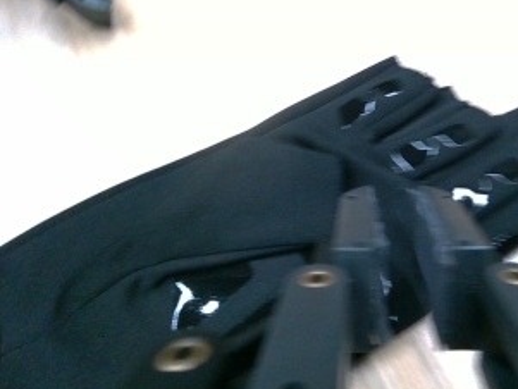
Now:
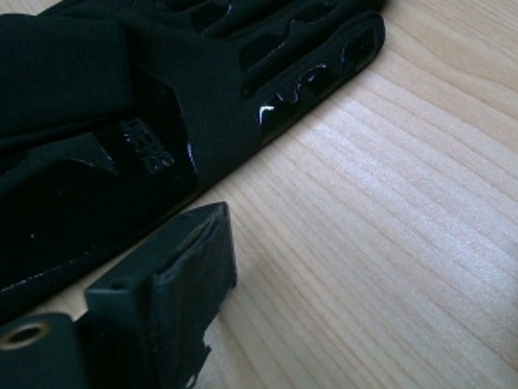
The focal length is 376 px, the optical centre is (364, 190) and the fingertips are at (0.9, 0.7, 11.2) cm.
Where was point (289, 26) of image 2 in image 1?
[491, 182]
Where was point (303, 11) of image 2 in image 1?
[498, 164]
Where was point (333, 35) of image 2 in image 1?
out of view
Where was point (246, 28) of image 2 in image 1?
[439, 173]
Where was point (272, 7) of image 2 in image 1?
[465, 154]
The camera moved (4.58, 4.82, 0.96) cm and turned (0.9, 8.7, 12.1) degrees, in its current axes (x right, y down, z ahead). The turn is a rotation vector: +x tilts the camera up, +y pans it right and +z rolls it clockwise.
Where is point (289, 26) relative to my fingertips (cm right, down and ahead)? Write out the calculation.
Same point in image 1: (491, 182)
Lens distortion: small
Corrected for the turn = (491, 182) rotated by (-0.9, -8.7, -12.1) degrees = (427, 168)
Parallax in y = 168 − 26 = 142 px
Pixels from centre = 168 − 190 = -22 px
Depth = (focal length × move down − pixels from centre × move ahead) ÷ parallax = (376 × 4.82 − (-22) × 0.96) ÷ 142 = (1812.32 − (-21.12)) ÷ 142 = 1833.44 ÷ 142 = 12.9 cm
Right of the camera = (x − centre x) × depth ÷ focal length = (289 − 364) × 12.9 ÷ 376 = -2.6 cm
Down from the camera = (y − centre y) × depth ÷ focal length = (26 − 190) × 12.9 ÷ 376 = -5.6 cm
Offset = (right, down, depth) − fingertips = (-2.6, -5.6, 12.9) − (0.9, 0.7, 11.2) = (-3.5, -6.3, 1.7) cm
Between the fingers? no
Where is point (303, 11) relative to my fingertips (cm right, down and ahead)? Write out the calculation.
Same point in image 1: (498, 164)
Lens distortion: small
Corrected for the turn = (498, 164) rotated by (-0.9, -8.7, -12.1) degrees = (429, 150)
Parallax in y = 150 − 11 = 139 px
Pixels from centre = 150 − 190 = -40 px
Depth = (focal length × move down − pixels from centre × move ahead) ÷ parallax = (376 × 4.82 − (-40) × 0.96) ÷ 139 = (1812.32 − (-38.4)) ÷ 139 = 1850.72 ÷ 139 = 13.3 cm
Right of the camera = (x − centre x) × depth ÷ focal length = (303 − 364) × 13.3 ÷ 376 = -2.2 cm
Down from the camera = (y − centre y) × depth ÷ focal length = (11 − 190) × 13.3 ÷ 376 = -6.3 cm
Offset = (right, down, depth) − fingertips = (-2.2, -6.3, 13.3) − (0.9, 0.7, 11.2) = (-3.1, -7.0, 2.1) cm
Between the fingers? no
